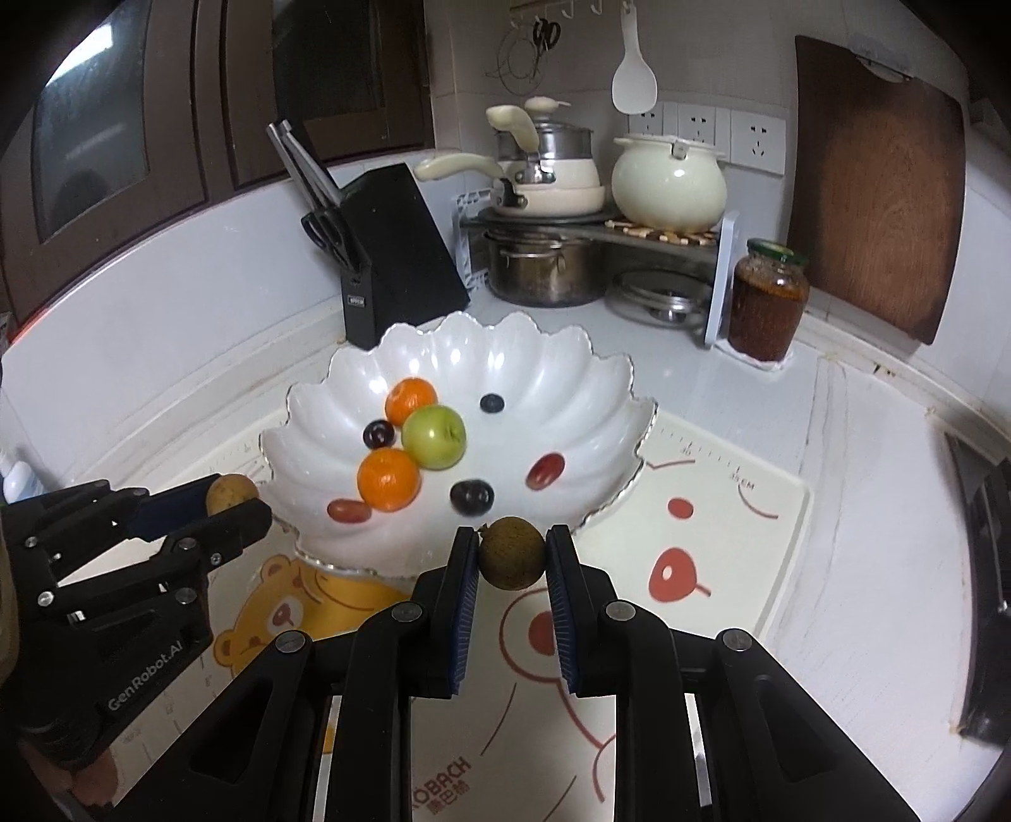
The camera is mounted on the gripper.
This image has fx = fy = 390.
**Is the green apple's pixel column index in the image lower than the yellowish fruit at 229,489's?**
no

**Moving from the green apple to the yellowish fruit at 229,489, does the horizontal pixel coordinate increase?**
no

